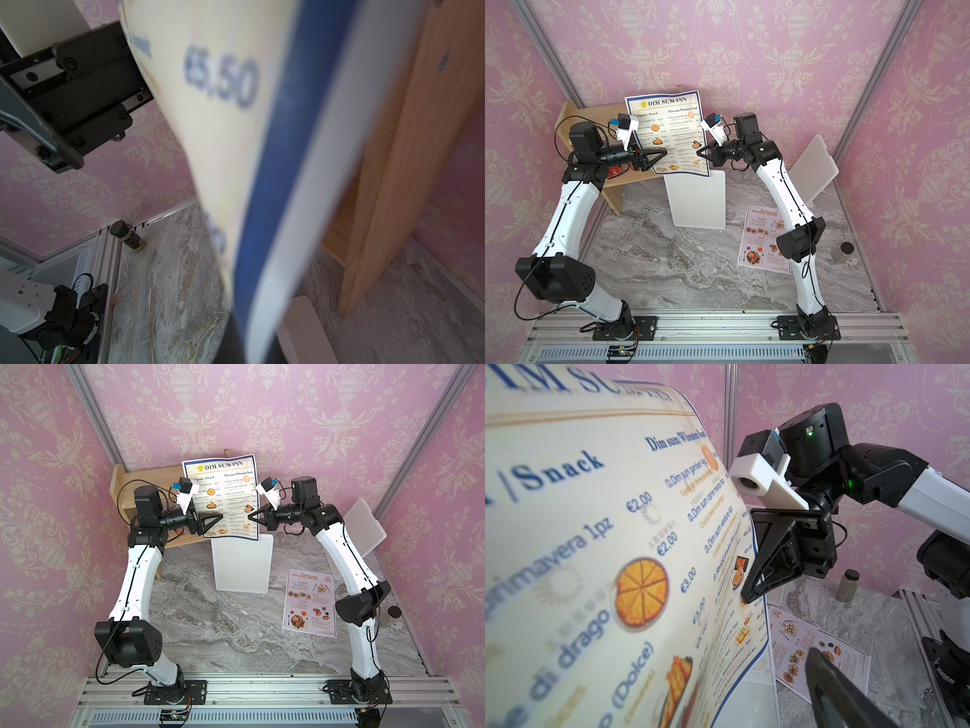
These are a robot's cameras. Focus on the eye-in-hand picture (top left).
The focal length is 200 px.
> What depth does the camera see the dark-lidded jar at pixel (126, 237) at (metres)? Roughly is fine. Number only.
0.59
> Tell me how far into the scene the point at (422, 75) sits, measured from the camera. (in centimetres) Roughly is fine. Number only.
10
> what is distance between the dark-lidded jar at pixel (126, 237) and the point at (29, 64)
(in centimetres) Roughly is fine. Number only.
53
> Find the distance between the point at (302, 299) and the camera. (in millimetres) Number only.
430
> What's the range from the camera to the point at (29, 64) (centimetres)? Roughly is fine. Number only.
14
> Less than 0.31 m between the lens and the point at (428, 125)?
yes
